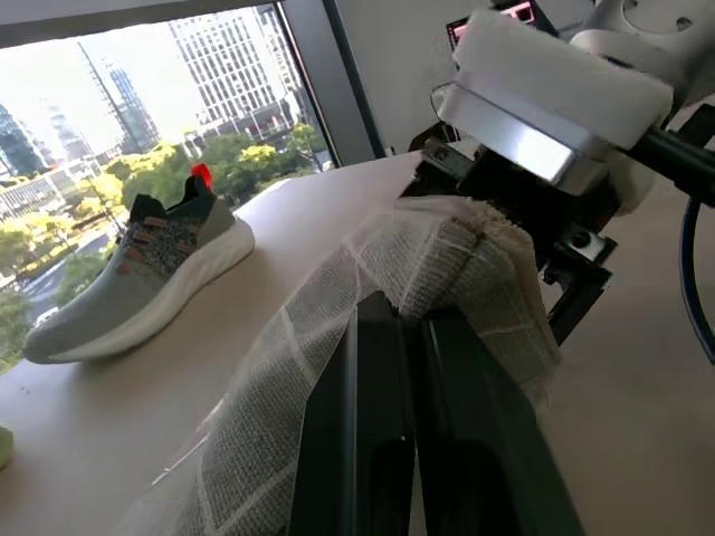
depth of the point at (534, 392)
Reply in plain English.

Looking through the camera, the point at (534, 392) is about 0.117 m away.

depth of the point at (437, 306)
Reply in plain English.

Looking through the camera, the point at (437, 306) is about 0.089 m away.

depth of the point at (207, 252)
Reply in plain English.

Looking through the camera, the point at (207, 252) is about 0.460 m away.

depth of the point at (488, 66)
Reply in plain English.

Looking through the camera, the point at (488, 66) is about 0.110 m away.

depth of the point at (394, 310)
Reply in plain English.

Looking through the camera, the point at (394, 310) is about 0.089 m away.

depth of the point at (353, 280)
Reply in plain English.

Looking through the camera, the point at (353, 280) is about 0.115 m away.

